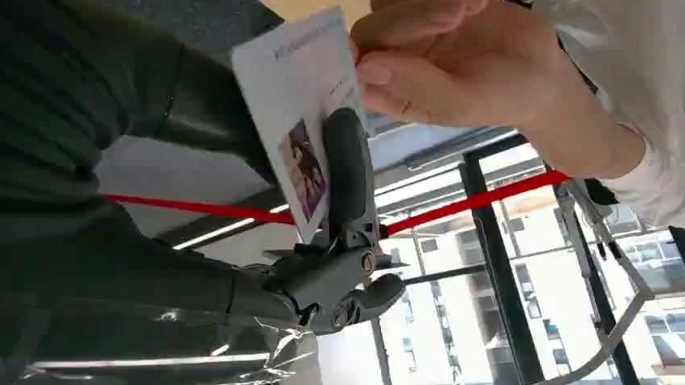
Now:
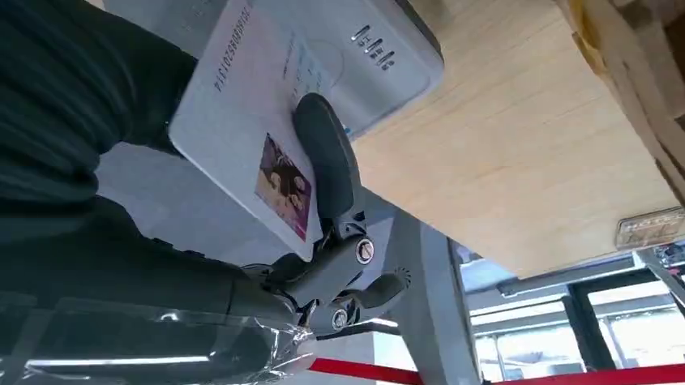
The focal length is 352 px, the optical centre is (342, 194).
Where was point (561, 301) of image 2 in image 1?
[457, 168]
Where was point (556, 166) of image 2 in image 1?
out of view
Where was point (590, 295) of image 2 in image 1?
[481, 161]
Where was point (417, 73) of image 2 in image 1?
out of view
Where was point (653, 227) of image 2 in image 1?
out of view
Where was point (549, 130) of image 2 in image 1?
out of view
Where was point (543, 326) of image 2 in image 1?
[443, 192]
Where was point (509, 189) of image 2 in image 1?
out of view
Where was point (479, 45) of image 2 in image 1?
out of view
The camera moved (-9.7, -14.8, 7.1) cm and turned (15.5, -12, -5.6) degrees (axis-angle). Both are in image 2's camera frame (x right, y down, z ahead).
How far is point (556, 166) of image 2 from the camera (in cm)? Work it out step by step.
Match in image 1: out of view, so can't triangulate
Estimated depth ≈ 27.1 cm
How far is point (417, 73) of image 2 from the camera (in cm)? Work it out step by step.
Match in image 1: out of view, so can't triangulate
Estimated depth ≈ 15.3 cm
